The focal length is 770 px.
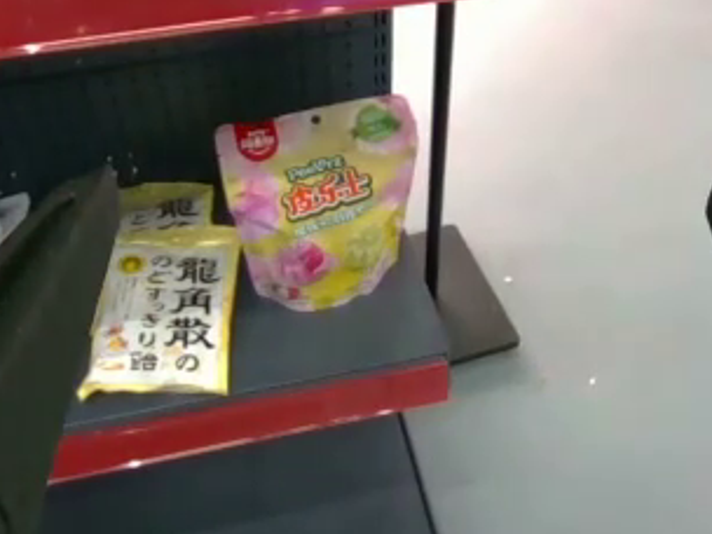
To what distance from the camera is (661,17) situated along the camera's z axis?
85.84 inches

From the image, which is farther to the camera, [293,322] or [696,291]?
[696,291]

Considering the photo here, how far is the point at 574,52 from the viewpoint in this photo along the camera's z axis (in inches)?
81.67

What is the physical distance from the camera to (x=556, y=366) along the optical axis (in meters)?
1.45

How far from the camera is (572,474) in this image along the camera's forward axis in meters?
1.31

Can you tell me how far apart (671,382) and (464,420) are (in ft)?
1.27

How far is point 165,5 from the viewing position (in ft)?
1.29

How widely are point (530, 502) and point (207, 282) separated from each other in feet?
2.48

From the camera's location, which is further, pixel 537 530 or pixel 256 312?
pixel 537 530

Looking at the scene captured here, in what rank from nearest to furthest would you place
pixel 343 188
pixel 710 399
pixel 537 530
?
pixel 343 188
pixel 537 530
pixel 710 399

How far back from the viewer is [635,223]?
1684 mm

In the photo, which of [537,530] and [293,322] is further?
[537,530]

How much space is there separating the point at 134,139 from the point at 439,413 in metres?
0.77

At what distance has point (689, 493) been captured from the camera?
129.1cm

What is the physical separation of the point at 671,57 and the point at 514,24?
42.9 cm

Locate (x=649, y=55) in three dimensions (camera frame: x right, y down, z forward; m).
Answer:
(0.794, -0.574, 2.069)

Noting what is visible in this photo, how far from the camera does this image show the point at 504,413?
138.3 cm

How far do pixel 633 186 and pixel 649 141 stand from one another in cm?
17.5

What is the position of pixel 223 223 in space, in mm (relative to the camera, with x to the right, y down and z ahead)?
(-143, -48, 842)

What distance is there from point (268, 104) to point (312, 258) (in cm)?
21.1

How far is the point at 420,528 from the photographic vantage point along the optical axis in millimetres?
1068

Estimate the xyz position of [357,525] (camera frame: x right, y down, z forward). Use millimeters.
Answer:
(2, 346, 1067)

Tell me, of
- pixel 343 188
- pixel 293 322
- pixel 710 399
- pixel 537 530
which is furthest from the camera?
pixel 710 399
